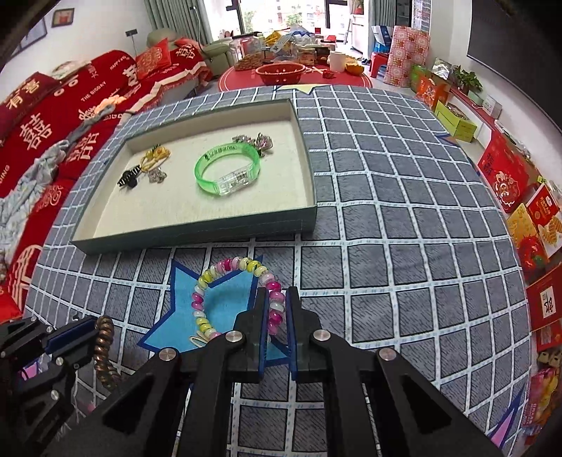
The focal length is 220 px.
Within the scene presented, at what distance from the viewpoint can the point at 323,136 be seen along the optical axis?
0.26 metres

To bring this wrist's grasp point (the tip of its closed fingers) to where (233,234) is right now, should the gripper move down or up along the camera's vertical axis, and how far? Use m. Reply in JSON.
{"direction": "up", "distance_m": 0.042}

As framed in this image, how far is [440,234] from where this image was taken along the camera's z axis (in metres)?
0.17

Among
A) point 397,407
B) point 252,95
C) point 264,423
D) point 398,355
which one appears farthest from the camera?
point 252,95

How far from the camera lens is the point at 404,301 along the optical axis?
14.4 cm

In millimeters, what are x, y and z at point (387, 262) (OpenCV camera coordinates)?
(94, 19, 163)

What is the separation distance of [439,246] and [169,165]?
334mm

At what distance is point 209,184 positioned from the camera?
0.684 ft

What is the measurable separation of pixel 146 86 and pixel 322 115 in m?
1.53

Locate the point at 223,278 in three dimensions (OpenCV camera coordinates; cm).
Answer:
(-4.2, 3.2, 17.2)

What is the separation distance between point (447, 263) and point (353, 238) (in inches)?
3.90

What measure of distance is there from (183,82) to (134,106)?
0.68 metres

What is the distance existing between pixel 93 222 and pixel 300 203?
0.28m

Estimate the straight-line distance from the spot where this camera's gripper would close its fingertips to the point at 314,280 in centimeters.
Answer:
4.6

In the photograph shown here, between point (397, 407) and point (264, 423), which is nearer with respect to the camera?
point (397, 407)

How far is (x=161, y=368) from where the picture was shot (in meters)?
0.06

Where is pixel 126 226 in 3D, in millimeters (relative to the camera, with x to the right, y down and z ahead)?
(-176, -16, 213)

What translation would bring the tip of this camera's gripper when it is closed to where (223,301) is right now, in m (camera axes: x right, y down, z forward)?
(-0.042, 0.012, 0.033)

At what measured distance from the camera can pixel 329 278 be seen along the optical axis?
0.535ft

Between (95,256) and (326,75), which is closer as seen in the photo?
(95,256)

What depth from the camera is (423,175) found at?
209mm

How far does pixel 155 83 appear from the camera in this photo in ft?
3.46

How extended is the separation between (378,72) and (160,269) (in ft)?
9.10

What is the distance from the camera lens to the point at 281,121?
282 mm

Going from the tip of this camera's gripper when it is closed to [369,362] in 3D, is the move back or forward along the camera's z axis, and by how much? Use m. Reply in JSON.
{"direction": "back", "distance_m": 0.064}

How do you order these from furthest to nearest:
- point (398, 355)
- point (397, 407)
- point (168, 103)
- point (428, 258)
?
point (168, 103)
point (428, 258)
point (398, 355)
point (397, 407)

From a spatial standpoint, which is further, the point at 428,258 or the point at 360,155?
the point at 360,155
